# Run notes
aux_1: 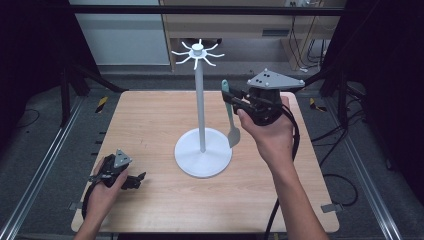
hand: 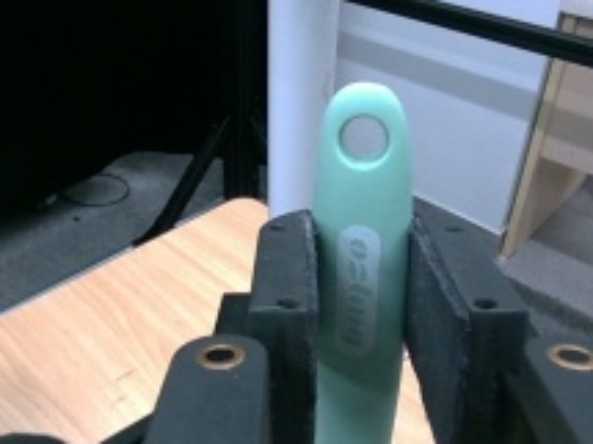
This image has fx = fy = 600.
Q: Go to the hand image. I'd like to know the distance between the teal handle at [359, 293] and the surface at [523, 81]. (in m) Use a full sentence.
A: As the crow flies, the teal handle at [359, 293] to the surface at [523, 81] is 1.42 metres.
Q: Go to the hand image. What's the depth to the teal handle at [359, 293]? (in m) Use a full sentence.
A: Along the camera's viewing axis, the teal handle at [359, 293] is 0.11 metres out.
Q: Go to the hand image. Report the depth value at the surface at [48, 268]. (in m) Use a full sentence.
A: Along the camera's viewing axis, the surface at [48, 268] is 1.52 metres out.
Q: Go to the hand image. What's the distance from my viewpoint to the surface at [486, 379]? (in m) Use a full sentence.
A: Along the camera's viewing axis, the surface at [486, 379] is 0.08 metres out.
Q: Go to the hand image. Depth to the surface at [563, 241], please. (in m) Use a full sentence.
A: The distance between the lens and the surface at [563, 241] is 1.71 metres.
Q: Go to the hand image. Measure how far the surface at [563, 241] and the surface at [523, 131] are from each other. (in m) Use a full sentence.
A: The Euclidean distance from the surface at [563, 241] to the surface at [523, 131] measures 0.45 metres.
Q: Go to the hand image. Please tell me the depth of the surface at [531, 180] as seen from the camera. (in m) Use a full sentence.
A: From where the picture was taken, the surface at [531, 180] is about 1.51 metres away.
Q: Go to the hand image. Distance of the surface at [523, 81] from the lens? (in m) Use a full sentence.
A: The surface at [523, 81] lies at roughly 1.38 metres from the camera.
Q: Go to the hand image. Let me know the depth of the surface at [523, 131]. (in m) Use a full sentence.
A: The surface at [523, 131] has a depth from the camera of 1.43 metres.
